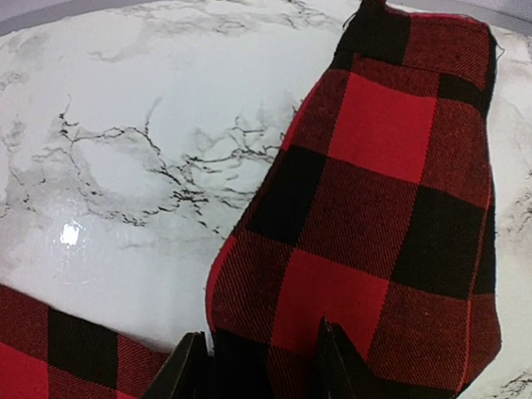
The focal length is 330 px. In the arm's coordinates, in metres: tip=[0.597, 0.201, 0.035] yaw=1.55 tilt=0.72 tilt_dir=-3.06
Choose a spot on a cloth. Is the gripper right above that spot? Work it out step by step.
Cloth: at (365, 231)
Going straight down, the gripper lands at: (256, 339)
Gap right in the picture ≈ 0.040 m
Gap up in the picture ≈ 0.038 m
Picture right, in the arm's axes = (cos(yaw), sin(yaw)) = (cos(1.55), sin(1.55)) = (0.021, 1.000)
Picture up, in the arm's axes = (-sin(yaw), cos(yaw)) = (-1.000, 0.021)
Move = gap right * picture right + gap up * picture up = 0.040 * (0.021, 1.000) + 0.038 * (-1.000, 0.021) = (-0.037, 0.041) m
Target = tip + move = (0.597, 0.201) + (-0.037, 0.041) = (0.560, 0.242) m
Distance to move = sqrt((-0.037)^2 + 0.041^2) = 0.055 m
Lined up (within 0.02 m)? 0.055 >= 0.02, so no
